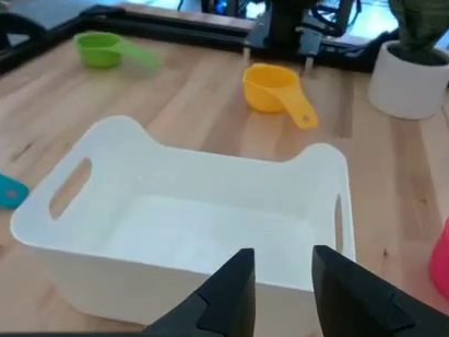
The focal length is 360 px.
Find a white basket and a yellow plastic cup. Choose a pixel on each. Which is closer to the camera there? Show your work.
White basket: pixel (173, 206), depth ≈ 34.3 cm
Yellow plastic cup: pixel (274, 94), depth ≈ 48.5 cm
Compare the depths: 34.3 < 48.5
Closer: white basket
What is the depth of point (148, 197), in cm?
34.2
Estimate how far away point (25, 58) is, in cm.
59.8
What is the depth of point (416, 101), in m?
0.523
